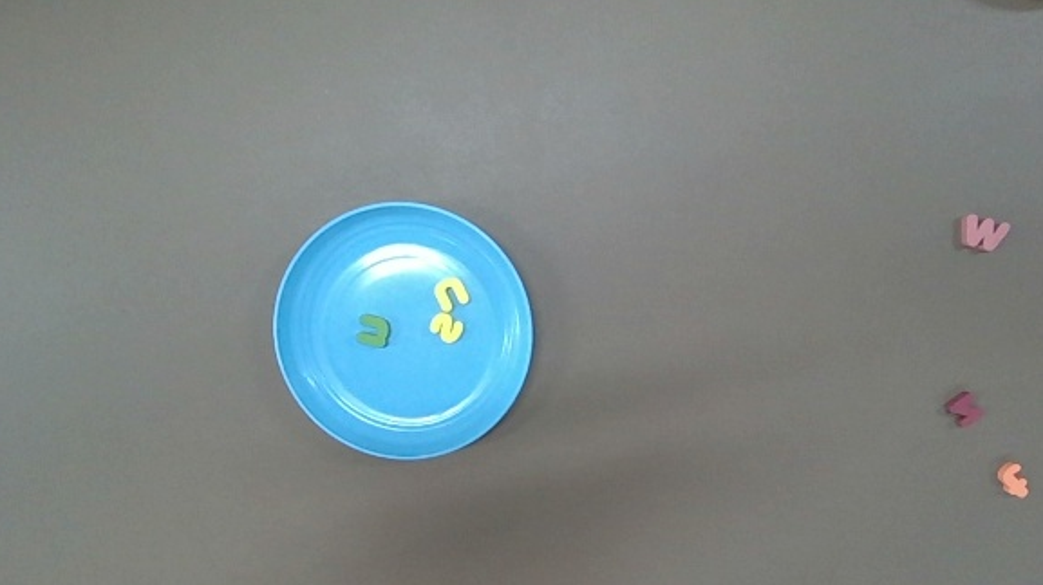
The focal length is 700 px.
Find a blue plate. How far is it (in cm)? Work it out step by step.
Location: (400, 307)
Edges: (273, 330), (532, 330)
Size in the image = 532 - 273 = 259 px
Actual size ≈ 19.7 cm
Distance = focal length × actual size / size in the image = 700 × 19.7 / 259 = 53.2 cm
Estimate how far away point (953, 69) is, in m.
0.527
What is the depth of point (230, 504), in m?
0.583
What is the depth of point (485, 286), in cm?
54.2
